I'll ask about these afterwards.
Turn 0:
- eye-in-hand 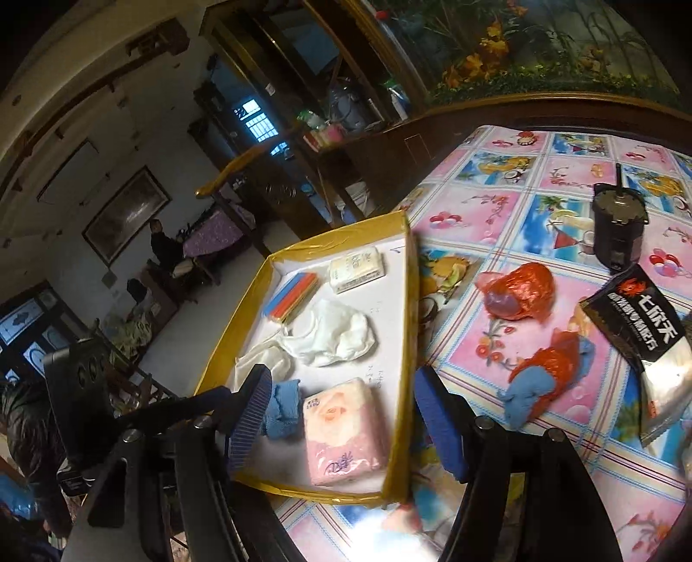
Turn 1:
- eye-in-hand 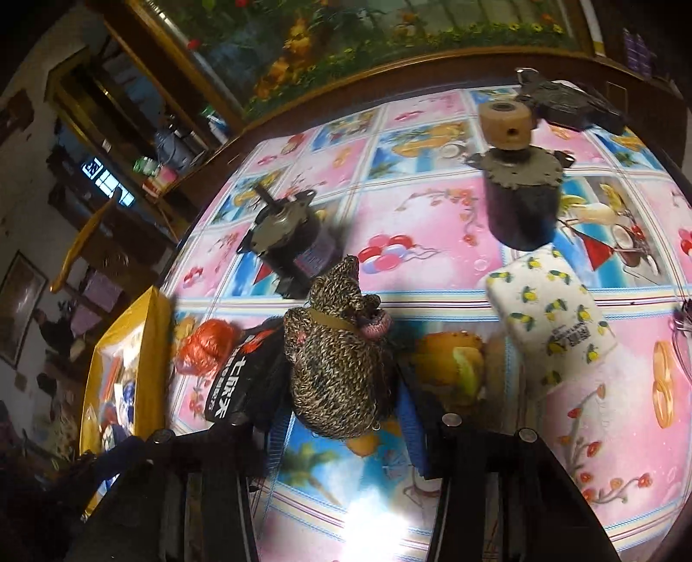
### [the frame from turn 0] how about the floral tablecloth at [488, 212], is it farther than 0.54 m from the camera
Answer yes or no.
No

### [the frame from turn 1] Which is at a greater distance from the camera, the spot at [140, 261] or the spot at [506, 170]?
I'd go with the spot at [140, 261].

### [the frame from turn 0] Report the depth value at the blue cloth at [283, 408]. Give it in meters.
Roughly 0.21 m from the viewpoint.

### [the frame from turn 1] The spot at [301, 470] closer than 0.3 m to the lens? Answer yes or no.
Yes

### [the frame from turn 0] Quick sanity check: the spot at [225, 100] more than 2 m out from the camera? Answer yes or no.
Yes

